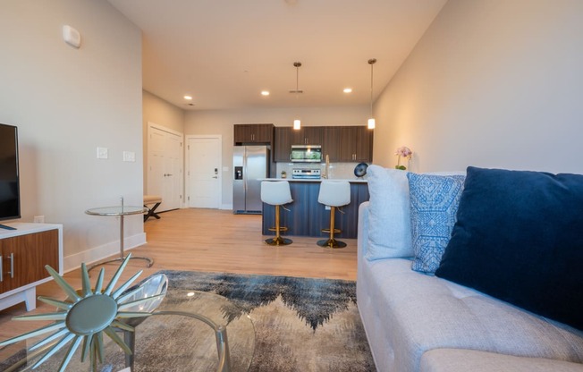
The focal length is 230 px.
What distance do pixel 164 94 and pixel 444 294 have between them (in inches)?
253

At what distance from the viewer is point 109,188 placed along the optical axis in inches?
107

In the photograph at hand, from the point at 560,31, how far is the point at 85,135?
3.84 m

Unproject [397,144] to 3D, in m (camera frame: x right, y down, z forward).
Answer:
(1.83, -0.72, 4.04)

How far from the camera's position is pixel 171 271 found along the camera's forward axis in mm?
2297

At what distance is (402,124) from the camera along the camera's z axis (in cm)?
377

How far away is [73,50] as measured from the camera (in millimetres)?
2316

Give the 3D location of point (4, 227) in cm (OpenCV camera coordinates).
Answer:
(-194, 28, 158)

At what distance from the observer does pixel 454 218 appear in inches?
43.9

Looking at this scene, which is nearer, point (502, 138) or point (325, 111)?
point (502, 138)

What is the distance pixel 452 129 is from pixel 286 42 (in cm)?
246

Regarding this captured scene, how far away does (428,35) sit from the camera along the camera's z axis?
2.91m

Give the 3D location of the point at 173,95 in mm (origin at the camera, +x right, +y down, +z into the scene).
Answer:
(-2808, -2167, 5582)

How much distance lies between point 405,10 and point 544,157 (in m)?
2.23

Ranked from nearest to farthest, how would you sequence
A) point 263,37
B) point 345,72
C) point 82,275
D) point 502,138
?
point 82,275
point 502,138
point 263,37
point 345,72

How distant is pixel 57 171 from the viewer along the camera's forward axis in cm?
221

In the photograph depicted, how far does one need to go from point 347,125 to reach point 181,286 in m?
5.47

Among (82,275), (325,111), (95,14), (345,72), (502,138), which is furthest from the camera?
(325,111)

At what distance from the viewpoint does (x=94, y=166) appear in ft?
8.36

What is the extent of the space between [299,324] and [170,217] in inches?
183

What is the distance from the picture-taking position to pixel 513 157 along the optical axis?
160cm

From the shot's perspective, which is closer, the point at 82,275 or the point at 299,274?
the point at 82,275

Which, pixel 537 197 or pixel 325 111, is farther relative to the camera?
pixel 325 111
